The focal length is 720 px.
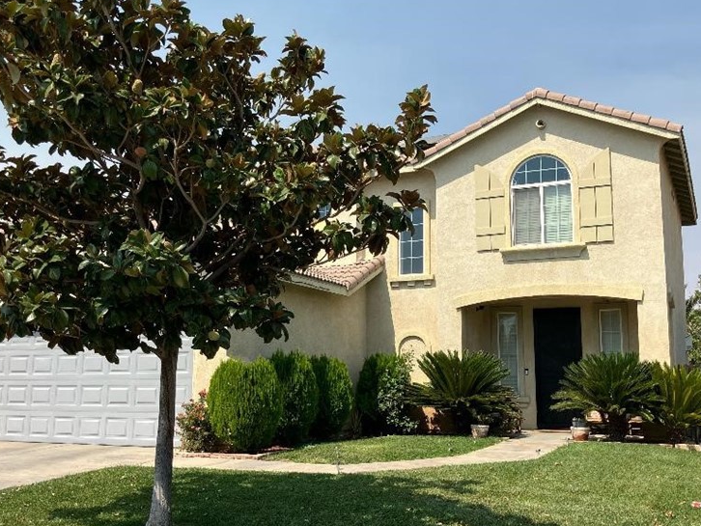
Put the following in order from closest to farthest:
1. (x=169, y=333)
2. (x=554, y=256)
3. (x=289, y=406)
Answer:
(x=169, y=333)
(x=289, y=406)
(x=554, y=256)

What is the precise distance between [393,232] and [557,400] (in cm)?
1055

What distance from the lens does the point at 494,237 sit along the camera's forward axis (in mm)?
15884

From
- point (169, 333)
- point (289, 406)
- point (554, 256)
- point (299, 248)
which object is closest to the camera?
point (169, 333)

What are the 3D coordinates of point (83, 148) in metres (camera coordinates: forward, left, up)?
(6.45, 2.38, 1.02)

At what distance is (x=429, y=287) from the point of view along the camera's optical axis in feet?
55.5

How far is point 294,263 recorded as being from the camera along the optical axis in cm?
740

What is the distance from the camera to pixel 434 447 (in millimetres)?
12349

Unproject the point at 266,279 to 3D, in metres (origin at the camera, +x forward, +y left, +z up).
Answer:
(7.30, 0.86, -0.17)

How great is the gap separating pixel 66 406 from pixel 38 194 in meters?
8.71

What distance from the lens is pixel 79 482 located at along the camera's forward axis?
30.3 ft

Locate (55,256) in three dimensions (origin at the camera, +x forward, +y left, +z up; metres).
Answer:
(5.58, 2.29, 0.05)

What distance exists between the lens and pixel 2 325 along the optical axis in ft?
18.3

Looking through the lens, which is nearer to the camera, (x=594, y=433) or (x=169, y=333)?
(x=169, y=333)

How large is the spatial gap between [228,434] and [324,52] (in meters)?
6.98

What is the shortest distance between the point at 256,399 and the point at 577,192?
26.7 ft

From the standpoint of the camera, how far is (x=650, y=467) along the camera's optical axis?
32.9 ft

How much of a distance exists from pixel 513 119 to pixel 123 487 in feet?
37.4

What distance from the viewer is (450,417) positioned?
49.0 feet

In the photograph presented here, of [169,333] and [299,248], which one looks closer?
[169,333]

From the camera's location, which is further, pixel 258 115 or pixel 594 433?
pixel 594 433

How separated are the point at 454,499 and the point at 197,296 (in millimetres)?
3785

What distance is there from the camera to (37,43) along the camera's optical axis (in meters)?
6.18
